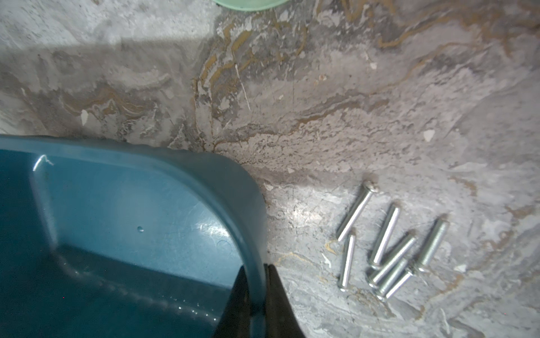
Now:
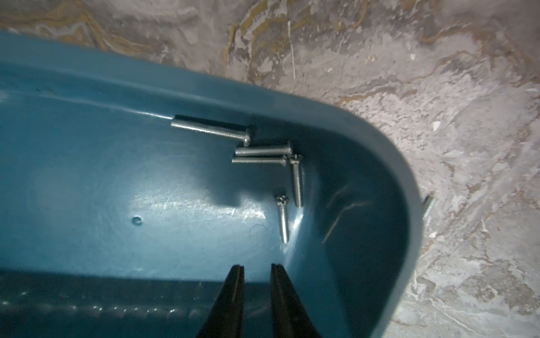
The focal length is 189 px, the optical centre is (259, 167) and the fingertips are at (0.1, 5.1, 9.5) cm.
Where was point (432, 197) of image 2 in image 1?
[443, 221]
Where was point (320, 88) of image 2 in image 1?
[274, 114]
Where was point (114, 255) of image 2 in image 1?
[129, 252]
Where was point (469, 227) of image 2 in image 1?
[529, 265]
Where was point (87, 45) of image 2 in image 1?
[115, 112]
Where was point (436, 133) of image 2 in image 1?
[431, 144]
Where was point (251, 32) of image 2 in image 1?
[208, 81]
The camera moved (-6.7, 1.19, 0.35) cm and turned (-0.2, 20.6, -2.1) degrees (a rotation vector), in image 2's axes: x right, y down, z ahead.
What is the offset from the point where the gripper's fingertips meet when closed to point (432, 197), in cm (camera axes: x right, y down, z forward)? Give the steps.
In image 1: (443, 221)
Lens distortion: small
Without the rotation = (443, 221) rotated by (0.2, -20.6, 2.1) degrees = (340, 213)
Parallax in x = 340 − 432 = -92 px
Pixels from centre = 340 − 259 = 81 px
Depth = (focal length × move right − pixels from centre × move ahead) / parallax = (189 × (-6.7) − 81 × 0.35) / (-92) = (-1266.3 − 28.35) / (-92) = -1294.65 / (-92) = 14.1 cm
Right of the camera = (x − centre x) × depth / focal length = (432 − 259) × 14.1 / 189 = 12.9 cm
Down from the camera = (y − centre y) × depth / focal length = (197 − 167) × 14.1 / 189 = 2.2 cm
From the fingertips = (right, down, depth) − fingertips = (12.9, 2.2, 14.1) − (0.1, 5.1, 9.5) = (12.8, -2.9, 4.6) cm
Between the fingers? no
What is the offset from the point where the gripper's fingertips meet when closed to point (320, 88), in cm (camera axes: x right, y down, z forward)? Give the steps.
In image 1: (274, 114)
Lens distortion: small
Without the rotation = (274, 114) rotated by (0.2, -20.6, 2.1) degrees = (207, 111)
Parallax in x = 207 − 320 = -113 px
Pixels from centre = 207 − 259 = -52 px
Depth = (focal length × move right − pixels from centre × move ahead) / parallax = (189 × (-6.7) − (-52) × 0.35) / (-113) = (-1266.3 − (-18.2)) / (-113) = -1248.1 / (-113) = 11.0 cm
Right of the camera ≈ 3.6 cm
Down from the camera ≈ -4.3 cm
From the fingertips = (right, down, depth) − fingertips = (3.6, -4.3, 11.0) − (0.1, 5.1, 9.5) = (3.5, -9.4, 1.5) cm
Between the fingers? no
